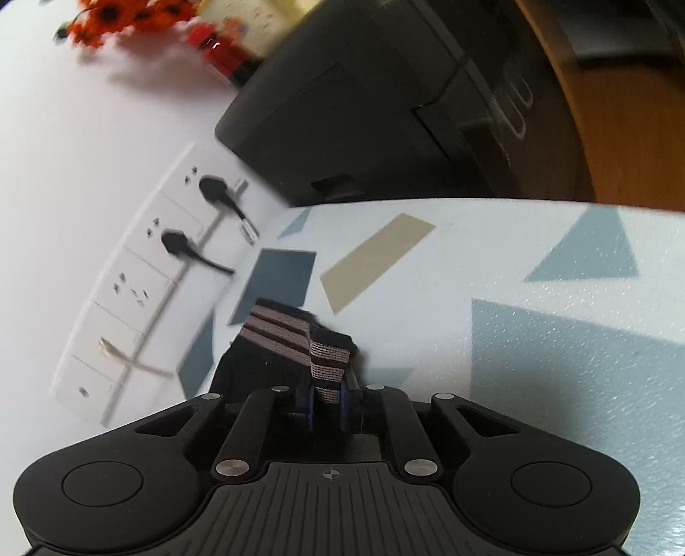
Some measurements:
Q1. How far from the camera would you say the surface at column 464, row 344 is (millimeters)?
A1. about 132 millimeters

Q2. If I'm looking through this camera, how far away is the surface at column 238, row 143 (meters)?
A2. about 0.324 meters

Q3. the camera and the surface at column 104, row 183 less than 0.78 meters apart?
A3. yes

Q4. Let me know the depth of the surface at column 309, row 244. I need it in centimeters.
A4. about 30.0 centimeters

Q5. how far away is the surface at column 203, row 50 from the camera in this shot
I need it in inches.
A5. about 10.1 inches

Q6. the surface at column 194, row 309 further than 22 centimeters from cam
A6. yes

